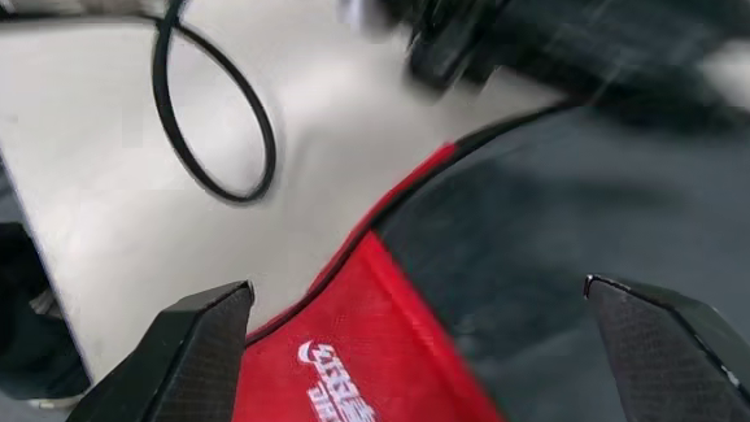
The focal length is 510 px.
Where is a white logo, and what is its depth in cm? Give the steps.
Pixel: (339, 388)
Opposite edges: (312, 401), (352, 380)
Span in the image = sqrt((352 - 312)^2 + (401 - 380)^2) = 45 px
True span ≈ 1.6 cm
Distance from the camera = focal length * true span / span in the image = 510 * 1.6 / 45 = 18.1 cm
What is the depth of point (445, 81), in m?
0.16
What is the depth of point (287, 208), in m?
0.24
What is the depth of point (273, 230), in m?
0.24
